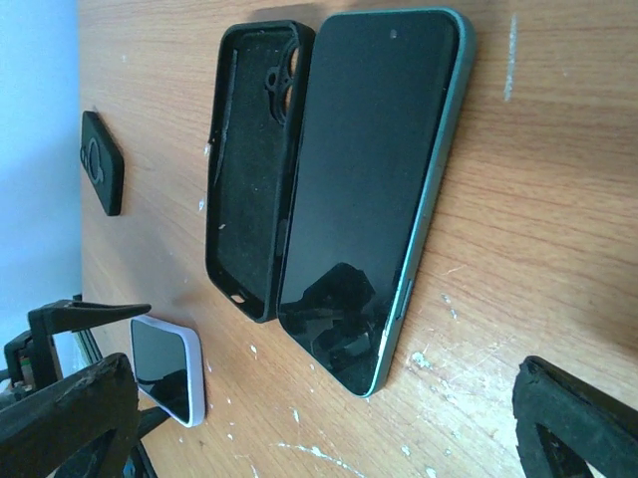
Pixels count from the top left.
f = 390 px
Q: Is the fingertip distance to the phone at (391,70) shorter than 24 cm?
A: Yes
Q: By how much, and which way, is the case at (264,57) off to the side of the gripper?
A: 3.1 cm left
Q: How far forward, along the gripper's axis, is the case at (264,57) from the tips of the jaws?
A: 14.9 cm
